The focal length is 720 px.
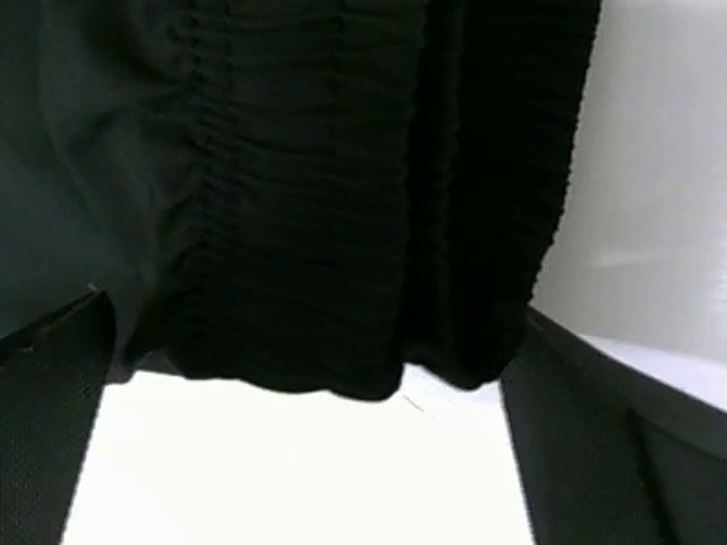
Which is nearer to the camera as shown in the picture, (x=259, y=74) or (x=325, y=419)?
(x=259, y=74)

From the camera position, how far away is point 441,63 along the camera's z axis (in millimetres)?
99

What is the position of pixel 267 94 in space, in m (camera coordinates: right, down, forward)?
(-0.013, -0.025, 0.098)

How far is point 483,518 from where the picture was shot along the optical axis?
0.620 feet

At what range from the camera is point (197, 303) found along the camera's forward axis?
11.8 centimetres

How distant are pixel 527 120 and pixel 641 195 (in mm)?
35

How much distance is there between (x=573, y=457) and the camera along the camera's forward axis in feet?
0.350

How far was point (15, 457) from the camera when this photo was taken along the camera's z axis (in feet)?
0.347

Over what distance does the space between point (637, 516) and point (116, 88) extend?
9.9 cm

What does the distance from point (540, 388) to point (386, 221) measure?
0.042 meters

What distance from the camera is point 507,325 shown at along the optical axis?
4.62 inches

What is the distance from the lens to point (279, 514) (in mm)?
222

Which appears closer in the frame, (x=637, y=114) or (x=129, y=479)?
(x=637, y=114)

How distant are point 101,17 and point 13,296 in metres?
0.100

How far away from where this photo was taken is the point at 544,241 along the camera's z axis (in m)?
0.114

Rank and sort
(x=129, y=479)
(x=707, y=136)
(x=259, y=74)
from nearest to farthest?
(x=259, y=74)
(x=707, y=136)
(x=129, y=479)

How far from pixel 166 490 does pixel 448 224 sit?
0.561 feet

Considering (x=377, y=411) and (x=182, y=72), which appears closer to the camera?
(x=182, y=72)

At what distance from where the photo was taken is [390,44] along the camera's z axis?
0.305 ft

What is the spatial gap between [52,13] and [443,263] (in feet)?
0.274

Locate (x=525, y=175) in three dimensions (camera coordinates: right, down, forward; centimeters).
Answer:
(2.5, -1.5, 11.1)

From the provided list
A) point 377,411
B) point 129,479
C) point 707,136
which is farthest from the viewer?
point 129,479

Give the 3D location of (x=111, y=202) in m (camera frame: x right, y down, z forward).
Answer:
(-0.049, -0.014, 0.137)
